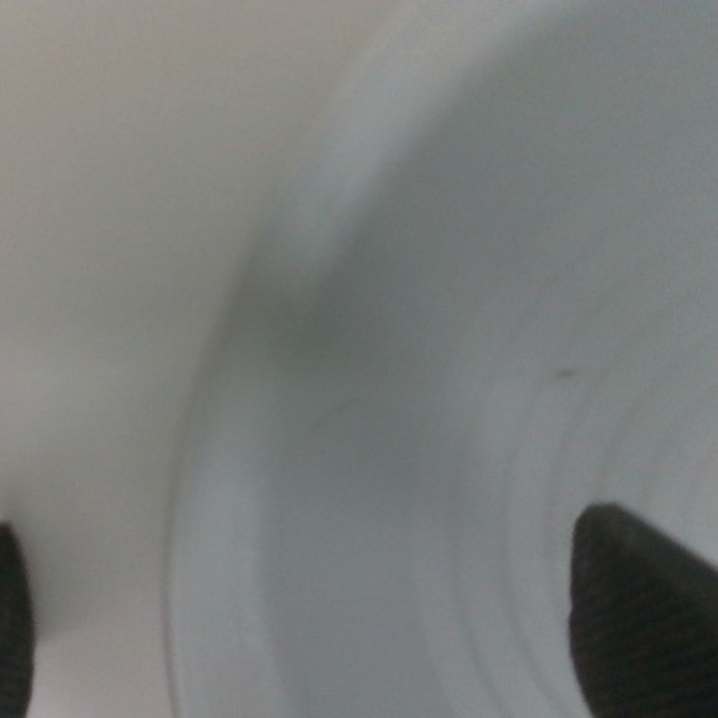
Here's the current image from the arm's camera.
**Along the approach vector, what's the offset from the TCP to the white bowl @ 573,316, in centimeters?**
The remaining forward travel before the fingers are even with the white bowl @ 573,316 is 3.0 centimeters.

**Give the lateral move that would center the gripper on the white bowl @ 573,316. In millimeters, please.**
With respect to the gripper tips, the lateral displacement of the white bowl @ 573,316 is 41 millimeters to the right.

